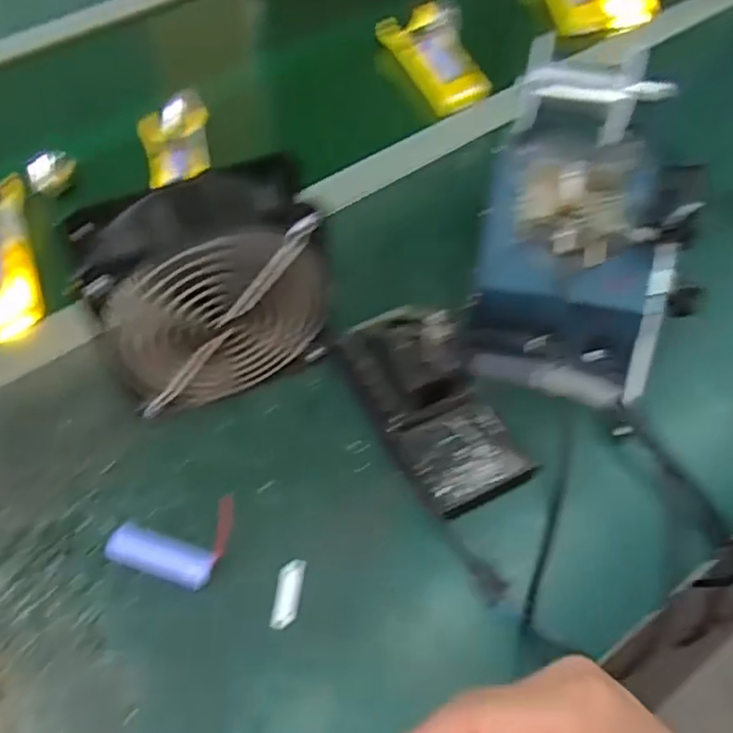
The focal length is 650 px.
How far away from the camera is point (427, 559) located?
402mm

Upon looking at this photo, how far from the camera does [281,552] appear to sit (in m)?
0.398

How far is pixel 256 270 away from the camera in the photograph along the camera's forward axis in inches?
15.00

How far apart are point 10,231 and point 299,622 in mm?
383

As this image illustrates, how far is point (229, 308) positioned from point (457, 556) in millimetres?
208

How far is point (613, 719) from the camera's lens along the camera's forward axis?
0.680 ft

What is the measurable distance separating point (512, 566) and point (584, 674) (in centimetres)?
18.7

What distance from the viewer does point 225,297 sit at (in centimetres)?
38.9

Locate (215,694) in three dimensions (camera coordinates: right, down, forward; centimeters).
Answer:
(-8.6, 18.7, 35.4)

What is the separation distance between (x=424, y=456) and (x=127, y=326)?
8.13 inches

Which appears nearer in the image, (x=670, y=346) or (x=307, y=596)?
(x=307, y=596)

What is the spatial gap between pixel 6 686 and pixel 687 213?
1.639 feet

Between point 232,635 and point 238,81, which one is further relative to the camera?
point 238,81

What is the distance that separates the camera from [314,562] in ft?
1.302

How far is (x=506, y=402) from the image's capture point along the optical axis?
46.0cm

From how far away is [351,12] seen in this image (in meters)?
1.016

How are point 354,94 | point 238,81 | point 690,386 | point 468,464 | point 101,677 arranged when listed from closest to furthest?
point 101,677 < point 468,464 < point 690,386 < point 238,81 < point 354,94

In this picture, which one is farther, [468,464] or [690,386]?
[690,386]

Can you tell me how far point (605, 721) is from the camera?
0.676ft

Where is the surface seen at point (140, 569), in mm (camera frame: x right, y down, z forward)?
(-137, 123, 380)

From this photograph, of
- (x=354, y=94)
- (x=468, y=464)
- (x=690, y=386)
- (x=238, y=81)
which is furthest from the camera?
(x=354, y=94)

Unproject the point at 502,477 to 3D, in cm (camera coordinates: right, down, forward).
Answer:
(8.8, 7.3, 42.7)

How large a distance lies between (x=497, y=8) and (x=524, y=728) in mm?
1066
